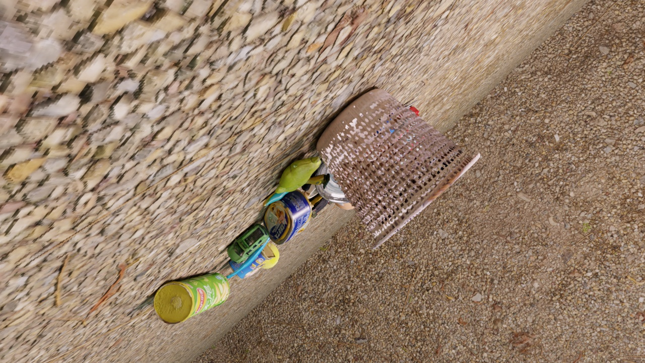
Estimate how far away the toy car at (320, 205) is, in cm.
117.5
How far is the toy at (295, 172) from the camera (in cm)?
77.2
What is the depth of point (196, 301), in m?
0.85
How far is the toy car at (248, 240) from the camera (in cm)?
91.9
